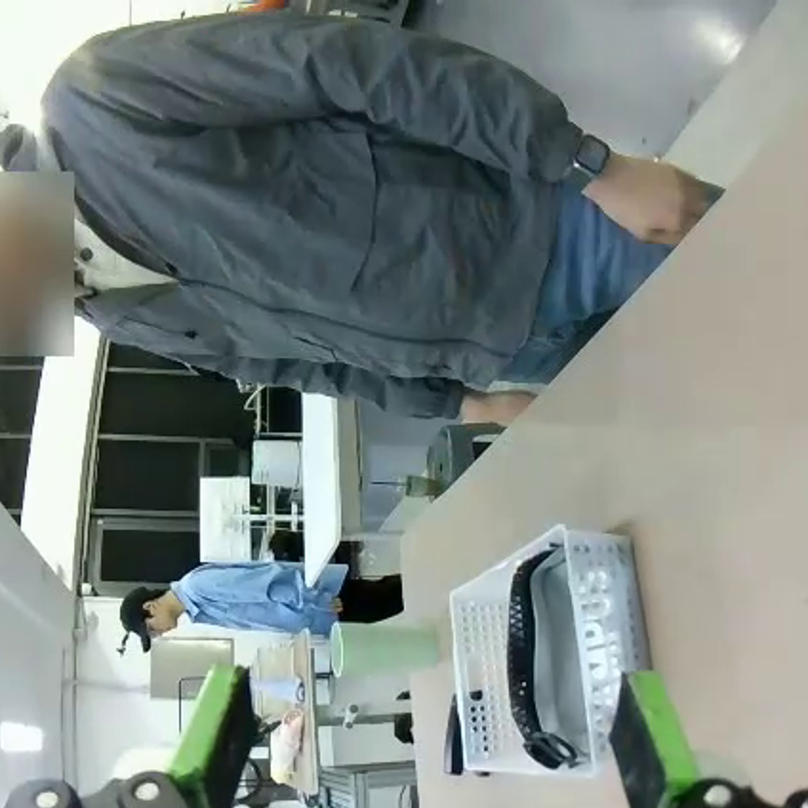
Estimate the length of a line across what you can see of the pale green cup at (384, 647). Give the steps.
Physical size ≈ 7.8 cm
Edge pixels: (384, 624), (384, 673)
Size in pixels = 673 - 624 = 49 px
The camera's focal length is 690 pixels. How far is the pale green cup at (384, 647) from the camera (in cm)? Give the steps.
Depth = focal length × physical size / size in pixels = 690 × 7.8 / 49 = 109.8 cm
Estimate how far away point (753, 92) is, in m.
1.317
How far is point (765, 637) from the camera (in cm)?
41.4
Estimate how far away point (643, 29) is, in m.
1.693
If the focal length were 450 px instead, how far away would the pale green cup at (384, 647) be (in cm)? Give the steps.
Depth = focal length × physical size / size in pixels = 450 × 7.8 / 49 = 71.6 cm
